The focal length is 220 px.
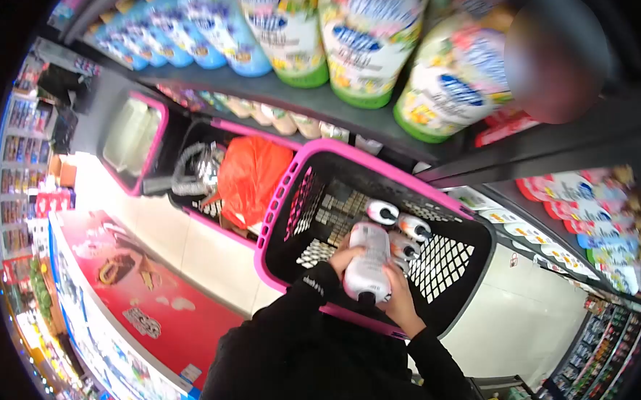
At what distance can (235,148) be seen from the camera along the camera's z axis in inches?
25.90

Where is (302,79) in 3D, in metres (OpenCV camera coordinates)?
(-0.029, -0.186, 0.309)

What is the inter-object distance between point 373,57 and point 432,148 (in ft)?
0.66

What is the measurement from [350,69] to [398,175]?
0.30 m

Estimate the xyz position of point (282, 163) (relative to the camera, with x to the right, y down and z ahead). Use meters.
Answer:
(-0.118, -0.111, 0.671)

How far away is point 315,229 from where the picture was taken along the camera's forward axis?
92.1cm

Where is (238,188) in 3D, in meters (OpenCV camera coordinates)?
(-0.245, -0.034, 0.633)

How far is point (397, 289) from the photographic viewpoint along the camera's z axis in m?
0.41

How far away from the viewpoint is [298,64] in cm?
26.5

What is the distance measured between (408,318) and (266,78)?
53.2cm

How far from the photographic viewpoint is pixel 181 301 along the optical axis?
0.97 m

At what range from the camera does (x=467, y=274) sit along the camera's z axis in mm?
496

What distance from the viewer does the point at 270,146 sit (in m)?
0.67

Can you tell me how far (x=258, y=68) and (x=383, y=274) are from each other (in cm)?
45.7

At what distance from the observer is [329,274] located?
1.472 feet

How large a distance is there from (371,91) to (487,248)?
49.6cm

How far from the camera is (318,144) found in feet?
1.61
